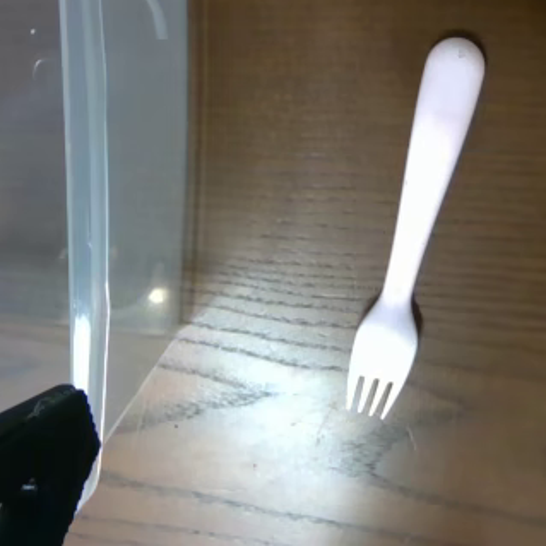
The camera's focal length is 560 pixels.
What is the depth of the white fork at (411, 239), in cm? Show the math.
Physical span ~ 15.8 cm
Edge pixels: (368, 414), (461, 39)
Apparent span = sqrt((461 - 368)**2 + (414 - 39)**2) = 386 px
Distance = focal length * physical span / apparent span = 560 * 15.8 / 386 = 22.9 cm
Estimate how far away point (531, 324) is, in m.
0.228
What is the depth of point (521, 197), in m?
0.217
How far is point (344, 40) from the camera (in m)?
0.208
